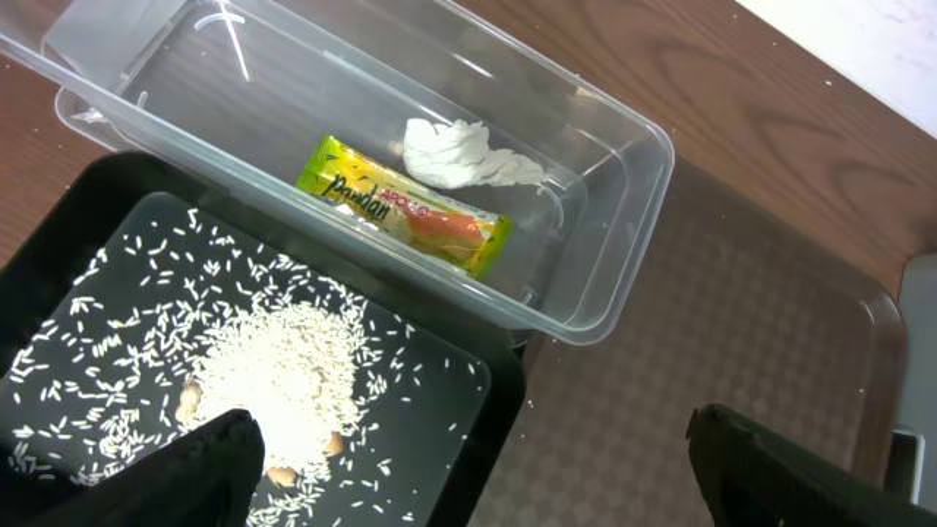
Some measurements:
Lateral offset direction of the black tray at (132, 196) relative to the TCP: left or right? Left.
Find the left/right offset of the white tissue at (450, 160) relative to the tips of the gripper. In inches, please. Left: 0.6 in.
how far to the yellow-green wrapper at (460, 233) from the fingertips
In inches, please. 8.7 in.
How far ahead along the tool axis is the black tray at (132, 196) from the TCP? In inches, please. 7.8 in.
